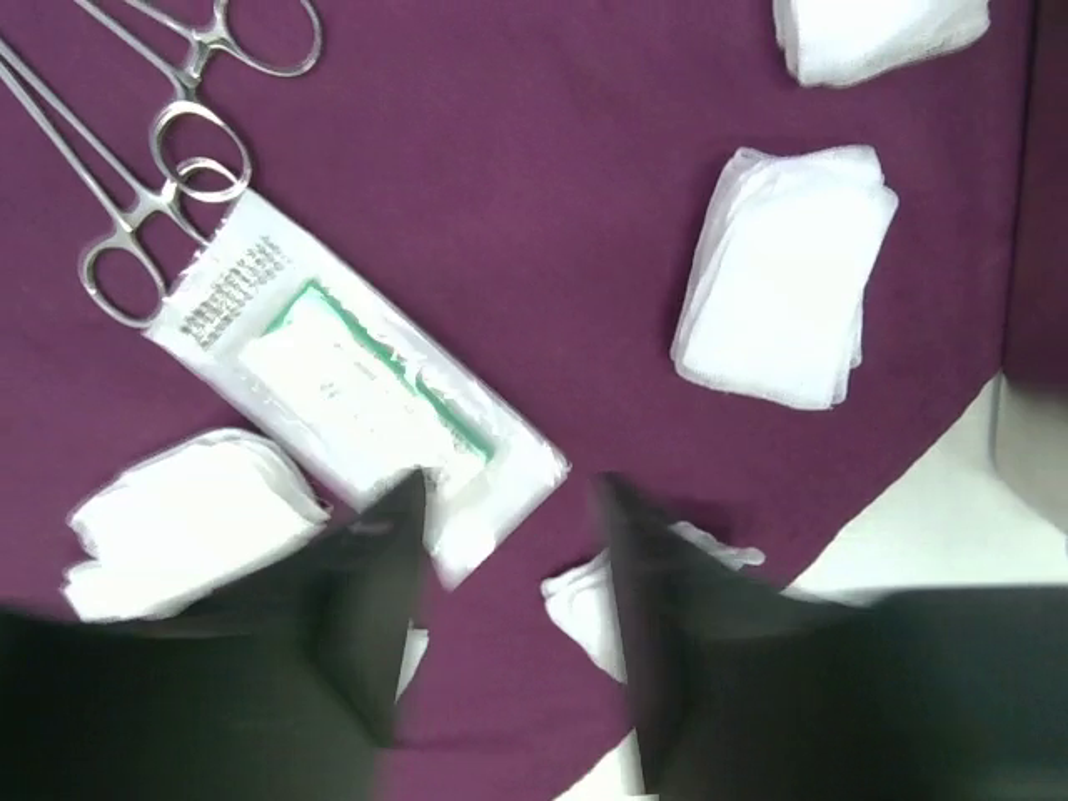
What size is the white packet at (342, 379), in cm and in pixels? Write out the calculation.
Real size ~ 13.5 cm
Edges: (195, 258), (517, 523)
Apparent size = sqrt((517 - 195)**2 + (523 - 258)**2) = 417 px
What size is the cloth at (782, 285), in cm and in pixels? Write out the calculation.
Real size ~ 7.1 cm
Edges: (756, 396), (814, 153)
Apparent size = sqrt((814 - 756)**2 + (396 - 153)**2) = 250 px
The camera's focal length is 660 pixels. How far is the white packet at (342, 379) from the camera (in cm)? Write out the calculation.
Distance from the camera = focal length * real size / apparent size = 660 * 13.5 / 417 = 21.4 cm
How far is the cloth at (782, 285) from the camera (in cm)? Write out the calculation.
Distance from the camera = focal length * real size / apparent size = 660 * 7.1 / 250 = 18.7 cm
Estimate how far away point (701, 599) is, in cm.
7.5
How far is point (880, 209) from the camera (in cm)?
18.4
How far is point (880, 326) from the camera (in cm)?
20.9
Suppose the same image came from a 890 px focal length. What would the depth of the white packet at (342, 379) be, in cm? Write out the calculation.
Distance from the camera = focal length * real size / apparent size = 890 * 13.5 / 417 = 28.8 cm
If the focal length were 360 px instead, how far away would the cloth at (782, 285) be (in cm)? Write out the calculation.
Distance from the camera = focal length * real size / apparent size = 360 * 7.1 / 250 = 10.2 cm
